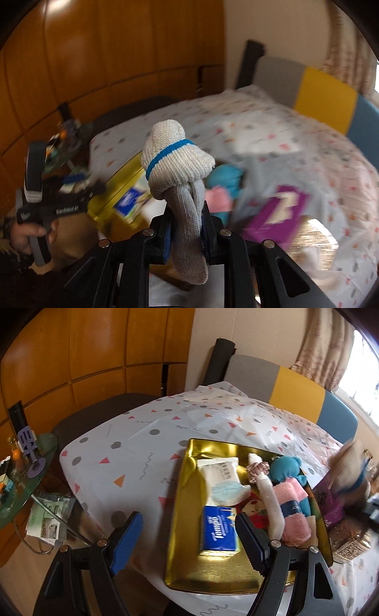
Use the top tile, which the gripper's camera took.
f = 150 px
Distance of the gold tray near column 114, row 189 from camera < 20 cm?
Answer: no
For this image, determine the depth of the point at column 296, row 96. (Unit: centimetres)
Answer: It's about 62.8 cm away.
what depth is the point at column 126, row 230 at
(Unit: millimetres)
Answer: The camera is 273 mm from the point at column 126, row 230.
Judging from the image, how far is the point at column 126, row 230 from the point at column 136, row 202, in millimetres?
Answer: About 68 mm, straight-line.
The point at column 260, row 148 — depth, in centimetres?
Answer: Its depth is about 43.8 cm.
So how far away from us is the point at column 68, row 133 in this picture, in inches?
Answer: It's roughly 21.3 in from the lens.
